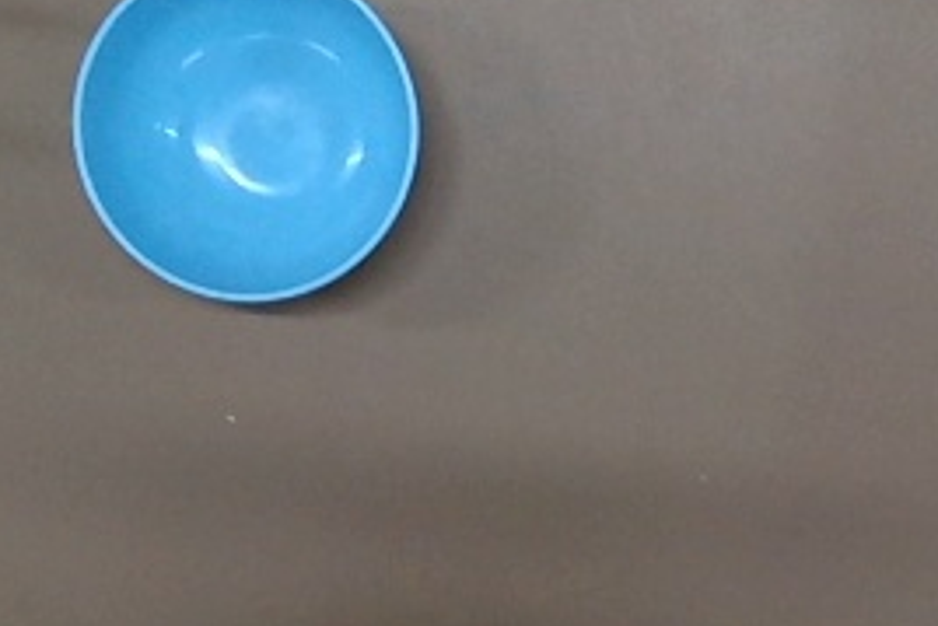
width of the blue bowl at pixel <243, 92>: 13.5 cm.
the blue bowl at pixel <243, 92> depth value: 55.9 cm.
